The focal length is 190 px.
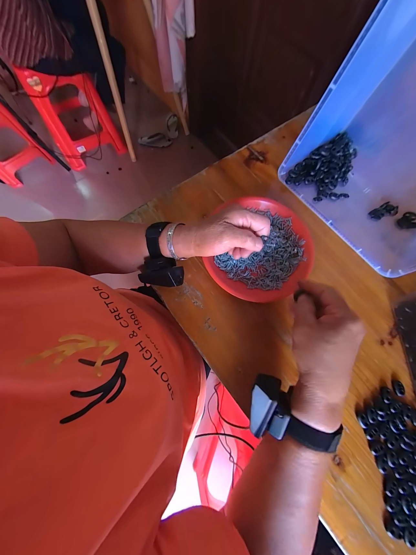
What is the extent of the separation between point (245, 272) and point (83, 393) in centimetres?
26.9

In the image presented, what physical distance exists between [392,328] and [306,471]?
285 millimetres

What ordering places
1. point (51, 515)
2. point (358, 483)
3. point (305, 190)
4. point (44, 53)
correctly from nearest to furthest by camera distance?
1. point (51, 515)
2. point (358, 483)
3. point (305, 190)
4. point (44, 53)

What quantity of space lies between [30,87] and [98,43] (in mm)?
387

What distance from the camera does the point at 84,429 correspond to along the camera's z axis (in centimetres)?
14.7

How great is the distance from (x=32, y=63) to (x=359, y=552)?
1.719m

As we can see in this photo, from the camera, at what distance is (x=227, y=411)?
787 millimetres

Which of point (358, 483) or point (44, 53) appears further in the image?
point (44, 53)

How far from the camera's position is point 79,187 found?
137.2 cm

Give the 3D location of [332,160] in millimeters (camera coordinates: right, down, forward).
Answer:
(258, -241, 386)

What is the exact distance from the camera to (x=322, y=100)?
0.280 meters

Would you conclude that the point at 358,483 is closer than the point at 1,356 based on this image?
No

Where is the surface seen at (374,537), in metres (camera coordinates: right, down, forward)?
(0.224, 0.350, 0.251)

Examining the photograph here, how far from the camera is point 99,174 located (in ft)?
4.255

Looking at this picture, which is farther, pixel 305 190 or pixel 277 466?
pixel 305 190

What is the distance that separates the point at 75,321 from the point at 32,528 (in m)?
0.137

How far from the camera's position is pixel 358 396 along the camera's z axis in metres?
0.296

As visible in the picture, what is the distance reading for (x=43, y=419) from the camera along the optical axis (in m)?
0.136

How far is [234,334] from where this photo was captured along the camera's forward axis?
1.035 ft

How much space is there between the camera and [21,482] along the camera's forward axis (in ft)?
0.370

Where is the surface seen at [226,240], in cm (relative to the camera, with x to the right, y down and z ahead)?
(2.2, -4.4, 22.2)

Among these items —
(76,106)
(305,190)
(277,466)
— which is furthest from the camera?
(76,106)

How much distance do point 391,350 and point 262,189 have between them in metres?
0.384
